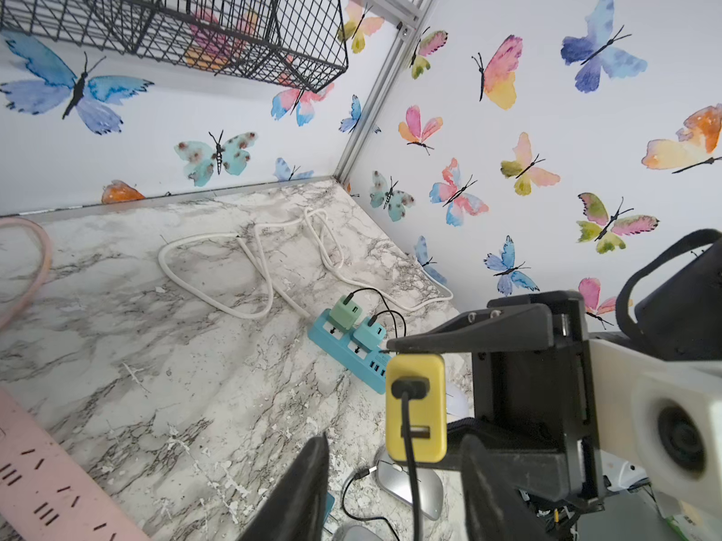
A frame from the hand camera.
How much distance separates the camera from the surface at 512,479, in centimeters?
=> approximately 12.7 centimeters
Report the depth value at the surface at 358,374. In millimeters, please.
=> approximately 496 millimeters
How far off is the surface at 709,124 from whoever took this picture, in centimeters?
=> approximately 46.0 centimeters
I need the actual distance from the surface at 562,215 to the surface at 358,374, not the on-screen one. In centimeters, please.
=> approximately 53.5 centimeters
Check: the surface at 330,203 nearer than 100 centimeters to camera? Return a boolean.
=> true
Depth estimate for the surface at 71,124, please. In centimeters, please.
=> approximately 41.1 centimeters
